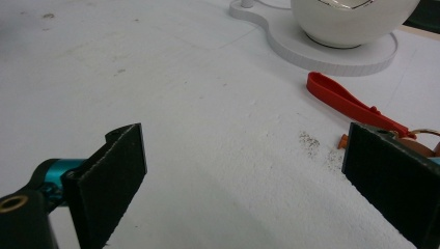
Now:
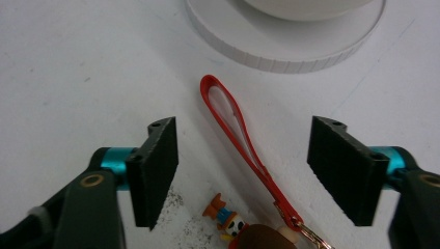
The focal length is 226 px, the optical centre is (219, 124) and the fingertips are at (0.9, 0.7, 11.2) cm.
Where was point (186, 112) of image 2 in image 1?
[298, 97]
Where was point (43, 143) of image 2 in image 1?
[206, 117]
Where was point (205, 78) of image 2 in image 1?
[311, 73]
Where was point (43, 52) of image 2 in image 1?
[190, 73]
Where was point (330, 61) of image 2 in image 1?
[375, 68]
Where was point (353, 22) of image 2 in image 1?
[381, 48]
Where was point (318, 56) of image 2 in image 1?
[365, 63]
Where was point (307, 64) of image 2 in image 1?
[358, 68]
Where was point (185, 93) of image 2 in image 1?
[293, 88]
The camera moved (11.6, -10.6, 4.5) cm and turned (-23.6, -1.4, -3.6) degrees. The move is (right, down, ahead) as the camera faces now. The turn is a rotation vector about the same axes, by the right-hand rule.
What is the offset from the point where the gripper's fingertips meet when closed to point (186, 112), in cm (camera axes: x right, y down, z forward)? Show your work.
In image 1: (298, 97)
Lens distortion: small
With the camera's turn undone = (298, 97) rotated by (23.6, 1.4, 3.6) degrees = (321, -3)
Parallax in x = 321 − 186 = 135 px
Pixels from centre = 321 − 219 = 102 px
Depth = (focal length × move right − pixels from centre × move ahead) / parallax = (226 × 11.6 − 102 × 4.5) / 135 = (2621.6 − 459) / 135 = 2162.6 / 135 = 16.0 cm
Right of the camera = (x − centre x) × depth / focal length = (186 − 219) × 16.0 / 226 = -2.3 cm
Down from the camera = (y − centre y) × depth / focal length = (112 − 124) × 16.0 / 226 = -0.8 cm
Offset = (right, down, depth) − fingertips = (-2.3, -0.8, 16.0) − (0.9, 0.7, 11.2) = (-3.2, -1.5, 4.8) cm
Between the fingers? no
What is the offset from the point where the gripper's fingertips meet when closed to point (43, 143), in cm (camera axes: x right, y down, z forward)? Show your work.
In image 1: (206, 117)
Lens distortion: small
With the camera's turn undone = (206, 117) rotated by (23.6, 1.4, 3.6) degrees = (214, 16)
Parallax in x = 214 − 43 = 171 px
Pixels from centre = 214 − 219 = -5 px
Depth = (focal length × move right − pixels from centre × move ahead) / parallax = (226 × 11.6 − (-5) × 4.5) / 171 = (2621.6 − (-22.5)) / 171 = 2644.1 / 171 = 15.5 cm
Right of the camera ≈ -12.3 cm
Down from the camera ≈ 1.3 cm
Offset = (right, down, depth) − fingertips = (-12.3, 1.3, 15.5) − (0.9, 0.7, 11.2) = (-13.2, 0.6, 4.3) cm
Between the fingers? no
